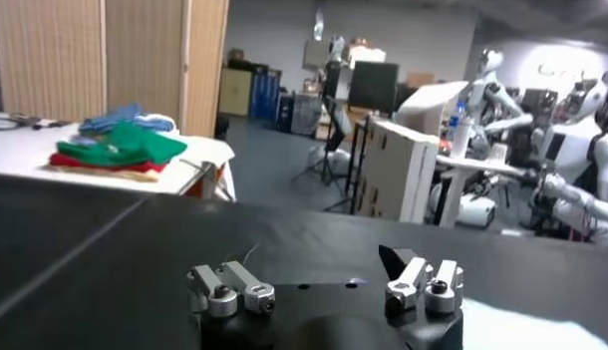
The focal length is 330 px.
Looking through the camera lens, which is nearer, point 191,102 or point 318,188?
point 191,102

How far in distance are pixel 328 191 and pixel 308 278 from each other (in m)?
2.45

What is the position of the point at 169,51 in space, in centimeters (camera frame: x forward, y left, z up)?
(199.5, 81.8, 75.2)

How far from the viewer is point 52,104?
185.1cm

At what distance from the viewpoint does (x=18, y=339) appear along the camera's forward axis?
0.29 meters

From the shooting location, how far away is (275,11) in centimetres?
513.5

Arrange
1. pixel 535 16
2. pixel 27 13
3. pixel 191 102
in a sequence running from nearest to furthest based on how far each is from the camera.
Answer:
pixel 27 13, pixel 191 102, pixel 535 16

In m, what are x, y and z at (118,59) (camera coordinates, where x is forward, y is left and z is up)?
(2.020, 1.149, 0.713)

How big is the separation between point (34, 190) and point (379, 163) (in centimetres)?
147.7

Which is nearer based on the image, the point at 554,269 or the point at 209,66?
the point at 554,269

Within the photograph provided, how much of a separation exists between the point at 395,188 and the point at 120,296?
1353mm

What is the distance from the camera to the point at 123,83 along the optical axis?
6.770 ft

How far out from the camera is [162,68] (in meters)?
2.02

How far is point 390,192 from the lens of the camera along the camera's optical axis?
1.59 meters

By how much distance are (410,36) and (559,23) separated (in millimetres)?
2011

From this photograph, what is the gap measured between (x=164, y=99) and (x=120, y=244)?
1.86 m

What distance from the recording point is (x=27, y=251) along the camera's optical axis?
399mm

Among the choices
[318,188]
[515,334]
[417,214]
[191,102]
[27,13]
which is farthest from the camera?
[318,188]

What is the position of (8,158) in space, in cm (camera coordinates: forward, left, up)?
(65.6, 59.2, 3.4)

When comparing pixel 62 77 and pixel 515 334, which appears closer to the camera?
pixel 515 334

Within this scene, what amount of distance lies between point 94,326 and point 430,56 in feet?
18.92

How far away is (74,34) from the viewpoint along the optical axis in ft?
5.80

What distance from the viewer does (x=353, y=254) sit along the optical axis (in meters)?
0.48
